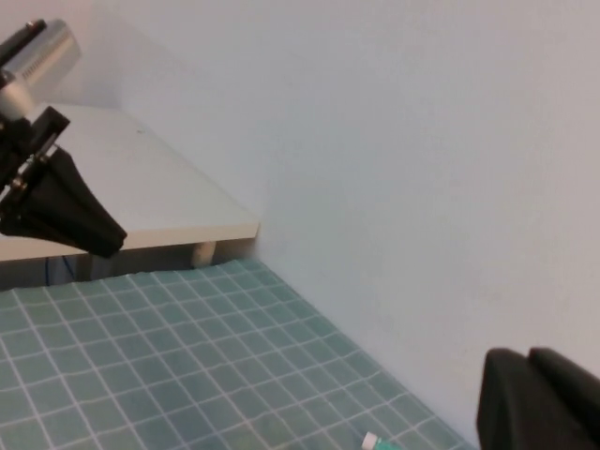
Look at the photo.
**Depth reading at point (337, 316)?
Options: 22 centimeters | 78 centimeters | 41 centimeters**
78 centimeters

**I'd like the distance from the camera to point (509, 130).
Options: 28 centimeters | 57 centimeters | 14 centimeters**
57 centimeters

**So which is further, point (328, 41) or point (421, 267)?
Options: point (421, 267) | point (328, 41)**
point (328, 41)

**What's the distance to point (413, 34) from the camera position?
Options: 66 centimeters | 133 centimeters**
66 centimeters

